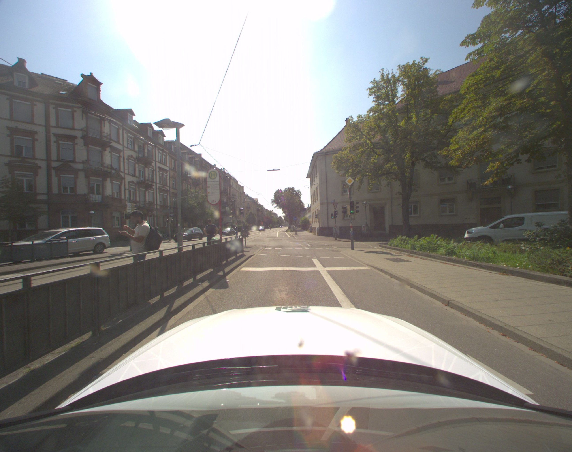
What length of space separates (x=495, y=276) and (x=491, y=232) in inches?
326

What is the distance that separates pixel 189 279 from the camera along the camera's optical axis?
537 centimetres

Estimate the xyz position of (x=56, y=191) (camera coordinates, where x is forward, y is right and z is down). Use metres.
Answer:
(23.11, -25.24, -3.57)

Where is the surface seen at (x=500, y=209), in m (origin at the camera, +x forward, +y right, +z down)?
(18.61, 18.28, -1.27)

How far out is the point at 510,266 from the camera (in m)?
5.72

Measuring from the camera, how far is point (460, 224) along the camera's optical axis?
66.3ft

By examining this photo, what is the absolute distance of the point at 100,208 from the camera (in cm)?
2534

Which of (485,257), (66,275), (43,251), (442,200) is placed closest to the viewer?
(485,257)

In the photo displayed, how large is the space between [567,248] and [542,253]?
1.30 feet

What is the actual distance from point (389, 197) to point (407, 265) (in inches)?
721

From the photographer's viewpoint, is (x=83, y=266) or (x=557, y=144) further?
(x=83, y=266)

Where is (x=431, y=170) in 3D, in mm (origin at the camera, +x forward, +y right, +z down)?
(21583, 14272, -5413)

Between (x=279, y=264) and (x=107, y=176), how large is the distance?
91.8 ft

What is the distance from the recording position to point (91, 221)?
22156 millimetres

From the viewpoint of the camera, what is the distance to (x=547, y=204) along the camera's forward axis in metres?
16.6

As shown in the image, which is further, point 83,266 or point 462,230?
point 462,230

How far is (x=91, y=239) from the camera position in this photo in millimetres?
13678

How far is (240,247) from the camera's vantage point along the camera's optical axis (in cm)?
1080

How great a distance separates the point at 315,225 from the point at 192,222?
23.3 m

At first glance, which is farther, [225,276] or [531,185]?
[531,185]

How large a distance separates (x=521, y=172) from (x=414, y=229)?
9067 mm

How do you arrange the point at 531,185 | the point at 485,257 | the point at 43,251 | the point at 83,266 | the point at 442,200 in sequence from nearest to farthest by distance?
the point at 485,257 < the point at 83,266 < the point at 43,251 < the point at 531,185 < the point at 442,200

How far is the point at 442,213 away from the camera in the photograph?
21.2m
